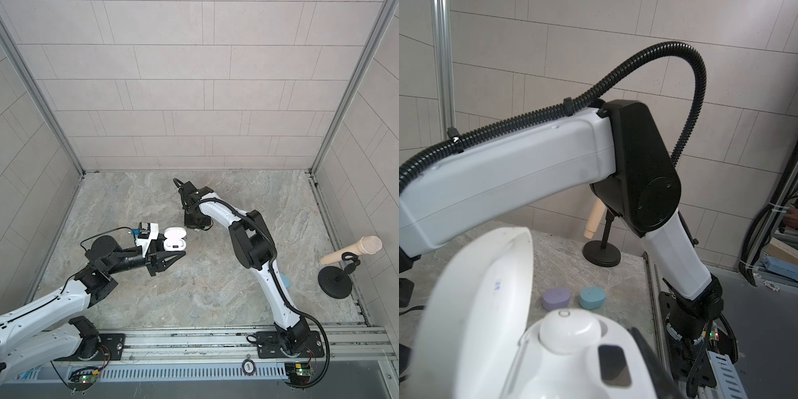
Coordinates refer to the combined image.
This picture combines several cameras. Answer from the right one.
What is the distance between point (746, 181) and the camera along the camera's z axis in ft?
2.248

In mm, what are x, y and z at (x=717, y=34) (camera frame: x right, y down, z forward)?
(284, -371, 594)

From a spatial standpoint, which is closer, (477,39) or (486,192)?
(486,192)

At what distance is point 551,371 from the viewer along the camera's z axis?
0.060 meters

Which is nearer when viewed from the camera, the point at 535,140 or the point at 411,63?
the point at 535,140

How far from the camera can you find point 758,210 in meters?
0.705

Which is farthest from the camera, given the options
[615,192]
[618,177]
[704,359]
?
[704,359]

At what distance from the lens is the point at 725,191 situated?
69.8 cm

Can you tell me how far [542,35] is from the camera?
628 mm

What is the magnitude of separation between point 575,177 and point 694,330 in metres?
0.410

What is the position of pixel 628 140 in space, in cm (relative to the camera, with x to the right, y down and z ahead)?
(2.1, -4.1, 17.4)

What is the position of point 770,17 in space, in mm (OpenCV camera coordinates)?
(388, -389, 576)

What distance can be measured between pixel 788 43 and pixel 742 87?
4.43 inches

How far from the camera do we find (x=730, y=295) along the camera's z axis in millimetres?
618

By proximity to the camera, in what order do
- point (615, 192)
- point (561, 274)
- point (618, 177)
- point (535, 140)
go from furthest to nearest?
point (561, 274) > point (615, 192) > point (618, 177) > point (535, 140)

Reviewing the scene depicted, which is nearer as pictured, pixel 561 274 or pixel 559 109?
pixel 559 109

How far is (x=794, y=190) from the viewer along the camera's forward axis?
2.114 ft

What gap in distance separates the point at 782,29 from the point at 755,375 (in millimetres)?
695

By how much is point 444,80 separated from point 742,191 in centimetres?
94.9

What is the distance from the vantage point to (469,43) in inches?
25.51

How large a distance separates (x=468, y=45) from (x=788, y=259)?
124.1cm

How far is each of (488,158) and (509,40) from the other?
25.98 inches

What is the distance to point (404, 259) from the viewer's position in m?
0.145
